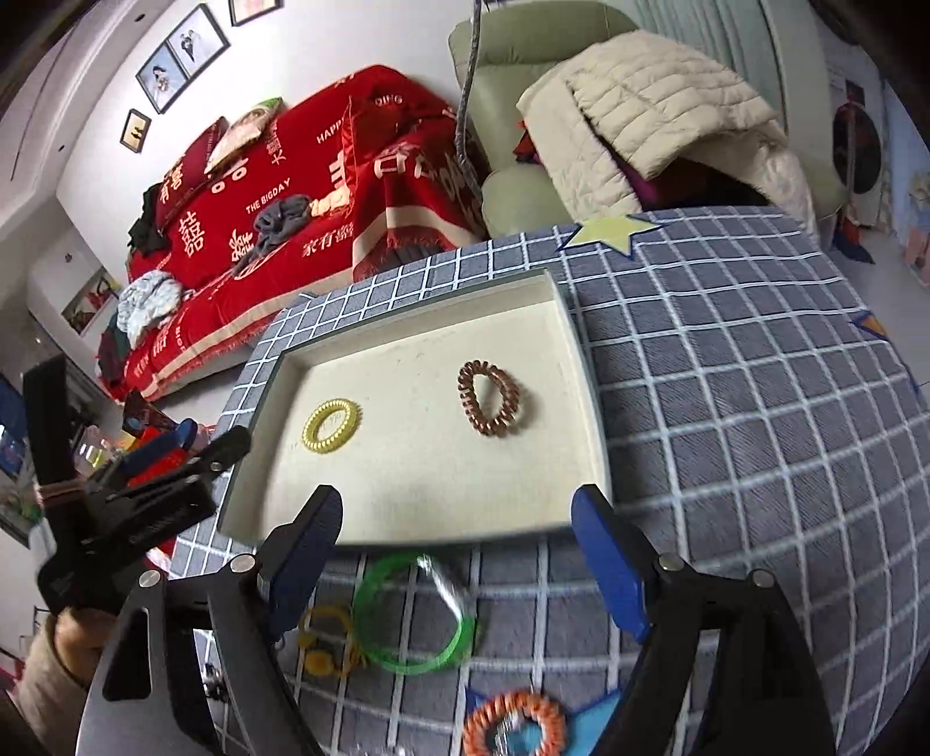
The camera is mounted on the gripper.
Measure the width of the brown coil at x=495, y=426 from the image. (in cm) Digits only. 4.1
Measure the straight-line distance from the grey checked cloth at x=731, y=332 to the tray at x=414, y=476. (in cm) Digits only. 26.5
